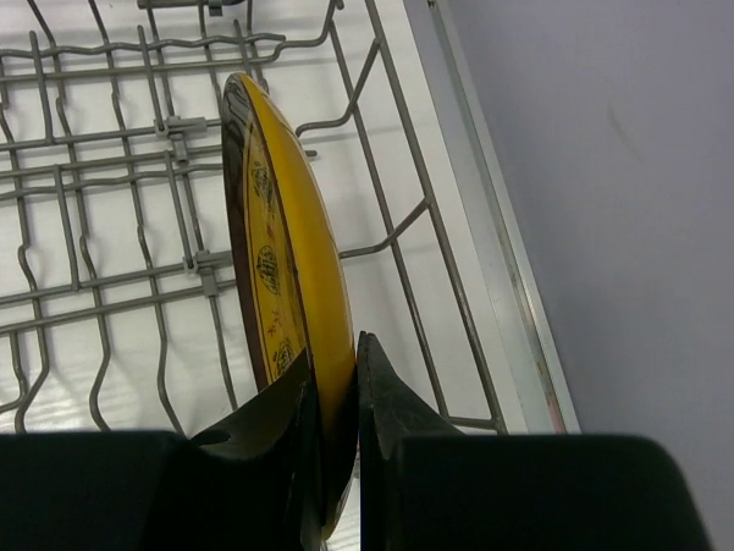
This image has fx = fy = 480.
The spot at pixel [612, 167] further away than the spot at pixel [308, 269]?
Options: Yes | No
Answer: Yes
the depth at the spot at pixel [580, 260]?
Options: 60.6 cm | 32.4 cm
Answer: 32.4 cm
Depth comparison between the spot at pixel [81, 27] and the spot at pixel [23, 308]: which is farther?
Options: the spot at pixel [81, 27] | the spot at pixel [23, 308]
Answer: the spot at pixel [81, 27]
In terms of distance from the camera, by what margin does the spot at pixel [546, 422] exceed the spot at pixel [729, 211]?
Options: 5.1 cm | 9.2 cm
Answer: 9.2 cm
